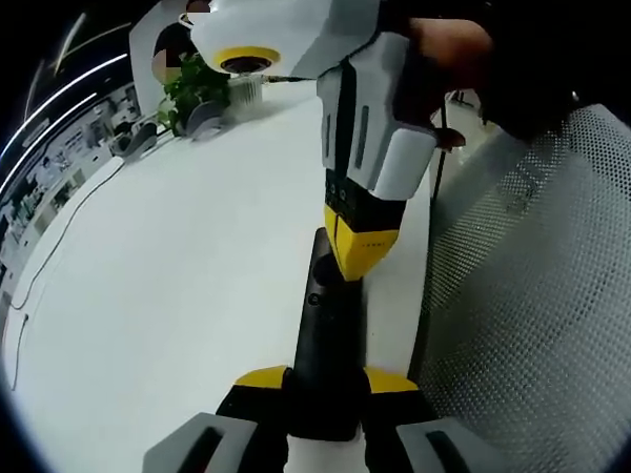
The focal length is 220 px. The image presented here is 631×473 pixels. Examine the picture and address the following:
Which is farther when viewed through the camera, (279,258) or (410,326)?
(279,258)

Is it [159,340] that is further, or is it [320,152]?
[320,152]

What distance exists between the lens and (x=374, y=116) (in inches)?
2.82

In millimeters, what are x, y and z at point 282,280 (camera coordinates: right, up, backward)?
(-25, -32, -164)

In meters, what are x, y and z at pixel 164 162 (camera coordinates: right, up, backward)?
(-0.321, 0.165, -0.375)

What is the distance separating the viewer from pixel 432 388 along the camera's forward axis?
3.98 inches

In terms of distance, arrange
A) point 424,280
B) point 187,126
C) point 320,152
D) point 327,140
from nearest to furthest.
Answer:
point 327,140
point 424,280
point 320,152
point 187,126

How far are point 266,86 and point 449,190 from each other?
1.311 m

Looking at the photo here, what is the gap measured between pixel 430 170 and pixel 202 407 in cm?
36.0

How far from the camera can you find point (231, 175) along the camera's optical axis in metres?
0.287

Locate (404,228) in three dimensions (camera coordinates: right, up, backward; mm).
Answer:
(83, 8, -196)

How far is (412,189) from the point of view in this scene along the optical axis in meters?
0.084

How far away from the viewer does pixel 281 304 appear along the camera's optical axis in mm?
149

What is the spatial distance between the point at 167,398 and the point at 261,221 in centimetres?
17.7

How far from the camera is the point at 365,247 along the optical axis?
0.365 feet

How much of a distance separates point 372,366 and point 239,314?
0.097 metres

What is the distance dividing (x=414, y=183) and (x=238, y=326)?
13.7 centimetres

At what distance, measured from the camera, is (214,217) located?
224 mm

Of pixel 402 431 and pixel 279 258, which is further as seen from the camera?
pixel 279 258

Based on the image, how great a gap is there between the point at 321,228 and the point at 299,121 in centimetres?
36.4

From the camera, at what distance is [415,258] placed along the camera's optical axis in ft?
0.561

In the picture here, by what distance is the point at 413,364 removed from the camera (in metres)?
0.114

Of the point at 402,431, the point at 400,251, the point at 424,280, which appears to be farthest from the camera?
the point at 400,251
